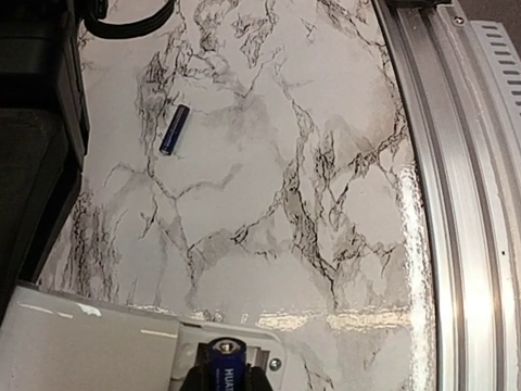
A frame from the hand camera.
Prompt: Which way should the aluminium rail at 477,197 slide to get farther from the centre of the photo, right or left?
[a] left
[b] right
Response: b

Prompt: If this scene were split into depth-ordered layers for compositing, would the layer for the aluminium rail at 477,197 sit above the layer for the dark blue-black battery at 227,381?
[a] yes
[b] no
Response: b

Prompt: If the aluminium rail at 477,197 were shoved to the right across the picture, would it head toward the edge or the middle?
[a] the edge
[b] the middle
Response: a

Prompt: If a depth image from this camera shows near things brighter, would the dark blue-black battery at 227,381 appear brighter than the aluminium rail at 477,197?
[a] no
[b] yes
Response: b

